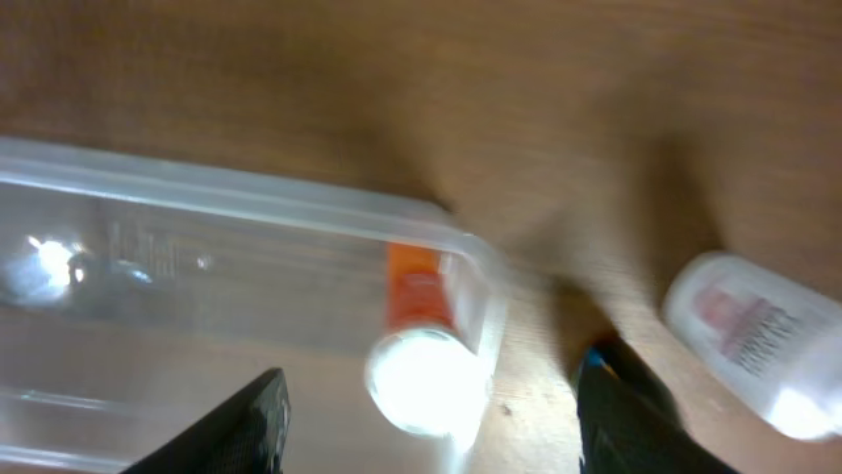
In order to align with the small bottle at column 755, row 323, should the arm translate left or right? Tell me briefly.
From what I can see, right.
In the approach direction, what's the distance between the fingertips and the small bottle at column 755, row 323? Tell me briefly.
4.0 inches from the fingertips.
